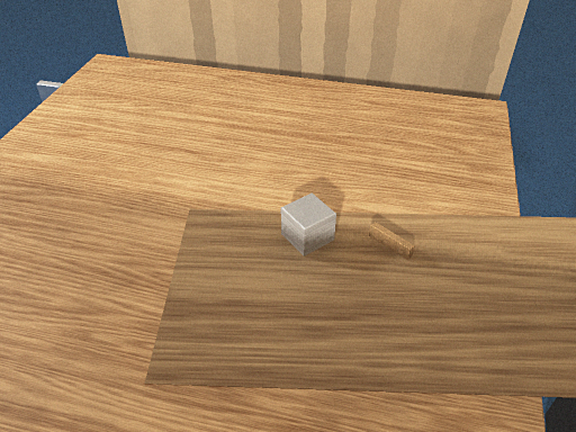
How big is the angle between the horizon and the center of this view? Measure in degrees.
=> 43 deg
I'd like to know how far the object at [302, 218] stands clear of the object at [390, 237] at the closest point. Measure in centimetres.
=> 4.3cm
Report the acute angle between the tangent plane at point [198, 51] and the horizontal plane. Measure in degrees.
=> 90 deg
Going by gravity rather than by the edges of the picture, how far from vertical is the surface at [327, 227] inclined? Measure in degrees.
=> 0 deg
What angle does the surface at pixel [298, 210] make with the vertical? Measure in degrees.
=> 90 deg
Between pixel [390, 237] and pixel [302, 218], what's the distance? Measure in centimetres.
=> 10.7cm
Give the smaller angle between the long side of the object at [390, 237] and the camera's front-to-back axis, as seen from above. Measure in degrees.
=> 45 deg
